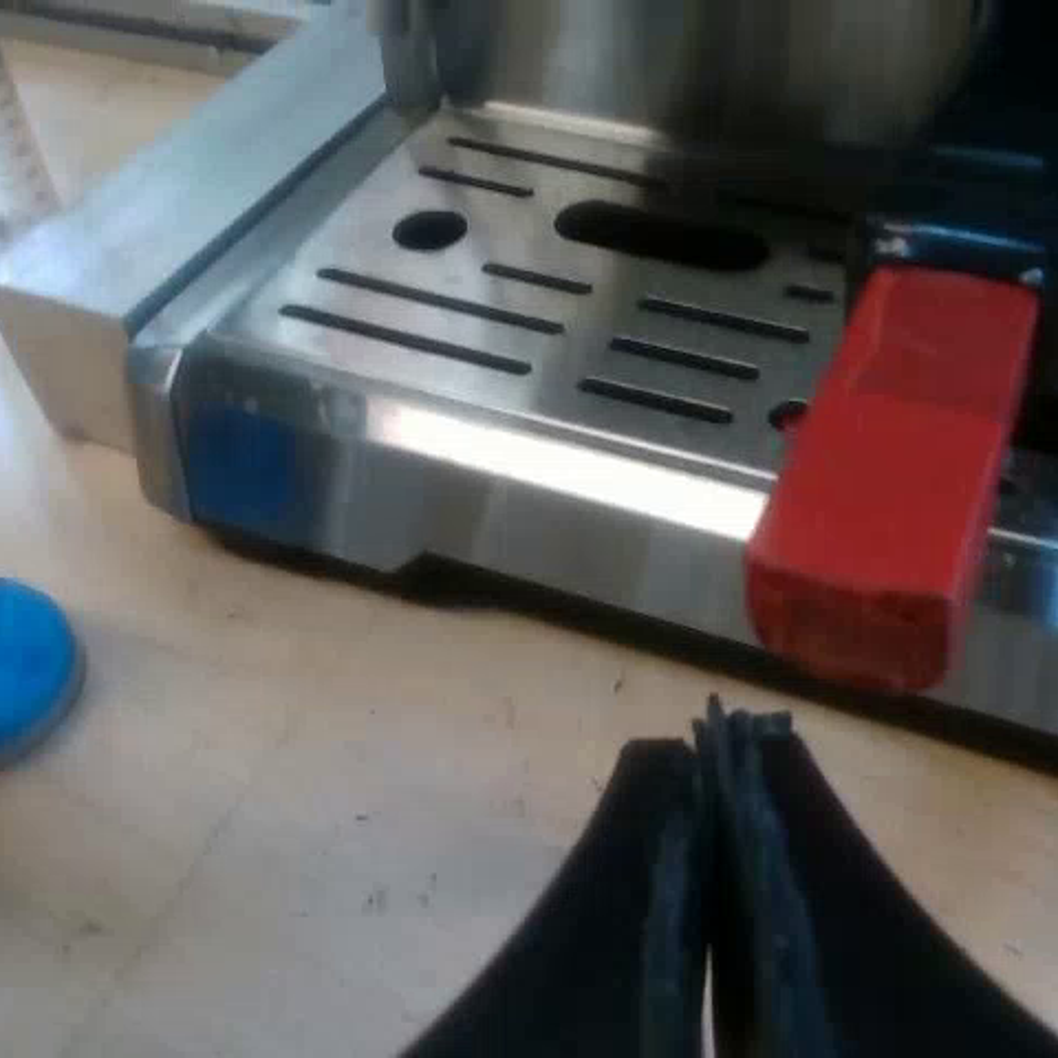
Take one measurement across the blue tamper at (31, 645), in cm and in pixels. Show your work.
Actual span: about 3.7 cm
Edges: (31, 587), (31, 750)
Span in the image = 750 - 587 = 163 px
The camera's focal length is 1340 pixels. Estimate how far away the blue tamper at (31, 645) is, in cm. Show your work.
Distance from the camera = focal length * actual span / span in the image = 1340 * 3.7 / 163 = 30.4 cm
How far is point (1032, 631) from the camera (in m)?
0.253
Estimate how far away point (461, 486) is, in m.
0.292
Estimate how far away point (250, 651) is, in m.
0.321
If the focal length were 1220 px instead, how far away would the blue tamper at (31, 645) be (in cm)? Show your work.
Distance from the camera = focal length * actual span / span in the image = 1220 * 3.7 / 163 = 27.7 cm
